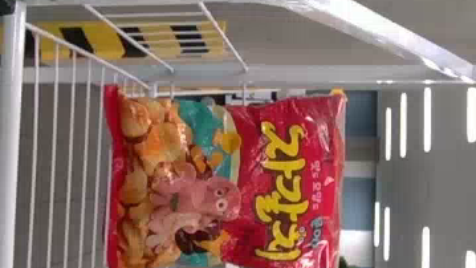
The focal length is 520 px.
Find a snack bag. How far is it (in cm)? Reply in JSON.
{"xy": [232, 183], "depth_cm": 43.8}
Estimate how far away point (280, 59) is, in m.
1.657
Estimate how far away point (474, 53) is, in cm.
156.0
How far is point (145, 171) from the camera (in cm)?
42.7
